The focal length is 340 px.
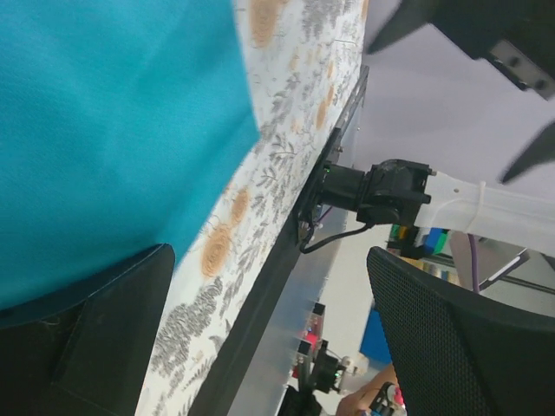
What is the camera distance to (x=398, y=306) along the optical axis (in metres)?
0.111

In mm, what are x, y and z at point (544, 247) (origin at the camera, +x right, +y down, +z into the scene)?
(332, 44, 408)

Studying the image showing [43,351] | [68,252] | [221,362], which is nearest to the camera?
[43,351]

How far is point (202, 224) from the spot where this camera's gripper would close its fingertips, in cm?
6.5

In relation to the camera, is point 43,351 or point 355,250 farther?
point 355,250

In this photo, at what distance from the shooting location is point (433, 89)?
633mm

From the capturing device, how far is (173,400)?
0.253 m

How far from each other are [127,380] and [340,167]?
437 mm

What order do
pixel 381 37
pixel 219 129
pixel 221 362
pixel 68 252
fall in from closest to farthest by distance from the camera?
pixel 68 252 → pixel 381 37 → pixel 219 129 → pixel 221 362

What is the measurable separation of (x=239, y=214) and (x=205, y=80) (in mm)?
138

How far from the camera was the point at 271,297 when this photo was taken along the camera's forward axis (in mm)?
446

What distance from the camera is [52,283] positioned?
0.114 meters

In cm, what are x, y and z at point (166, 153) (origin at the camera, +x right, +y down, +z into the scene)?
(-4.5, -2.5, 14.8)

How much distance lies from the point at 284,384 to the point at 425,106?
64.9 centimetres

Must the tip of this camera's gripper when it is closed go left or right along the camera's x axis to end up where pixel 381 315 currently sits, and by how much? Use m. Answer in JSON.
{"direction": "right", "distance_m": 0.043}

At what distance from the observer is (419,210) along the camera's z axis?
1.431ft

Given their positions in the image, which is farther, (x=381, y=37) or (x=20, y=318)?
(x=381, y=37)

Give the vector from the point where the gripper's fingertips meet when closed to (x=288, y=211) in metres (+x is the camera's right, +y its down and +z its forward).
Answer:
(0.023, -0.017, 0.265)

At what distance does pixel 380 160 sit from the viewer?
0.804 m

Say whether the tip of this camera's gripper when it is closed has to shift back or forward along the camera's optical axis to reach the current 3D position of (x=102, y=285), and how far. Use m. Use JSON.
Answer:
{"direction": "back", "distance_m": 0.055}

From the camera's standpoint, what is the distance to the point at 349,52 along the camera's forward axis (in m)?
0.504

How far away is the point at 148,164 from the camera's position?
13.9cm

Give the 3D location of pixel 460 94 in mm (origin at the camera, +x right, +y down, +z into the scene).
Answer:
(349, -215, 617)

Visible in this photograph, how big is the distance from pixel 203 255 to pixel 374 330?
254.6 cm

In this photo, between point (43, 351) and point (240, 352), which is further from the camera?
point (240, 352)

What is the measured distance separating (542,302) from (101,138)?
12.534 feet

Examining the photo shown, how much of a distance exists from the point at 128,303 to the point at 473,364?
0.094 meters
